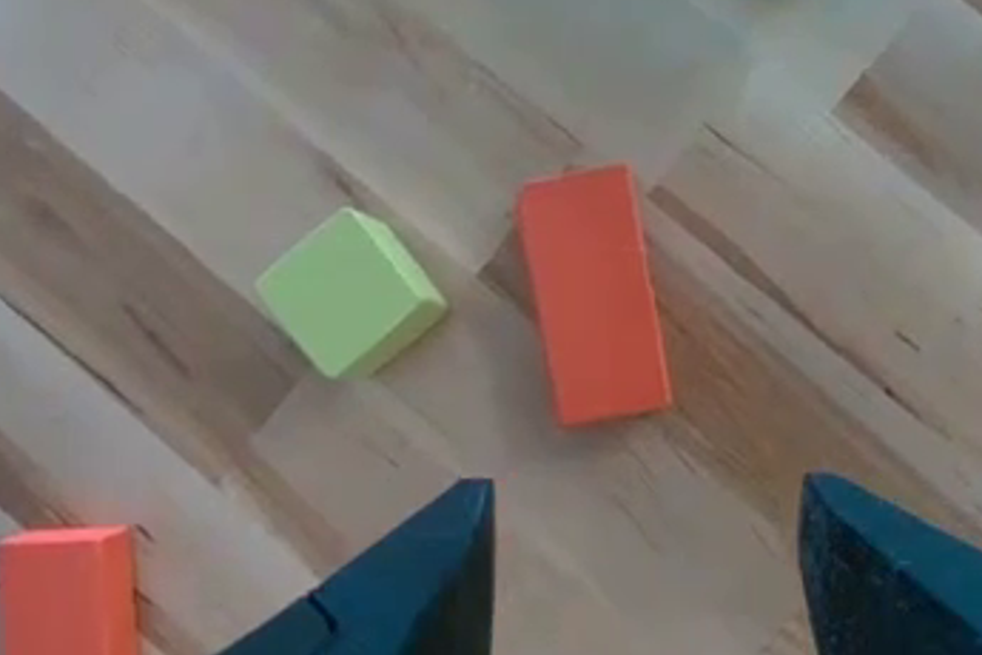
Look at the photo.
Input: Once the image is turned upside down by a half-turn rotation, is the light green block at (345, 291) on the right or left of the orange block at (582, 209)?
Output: Right.
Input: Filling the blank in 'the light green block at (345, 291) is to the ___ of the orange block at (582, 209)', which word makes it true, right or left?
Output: Left.
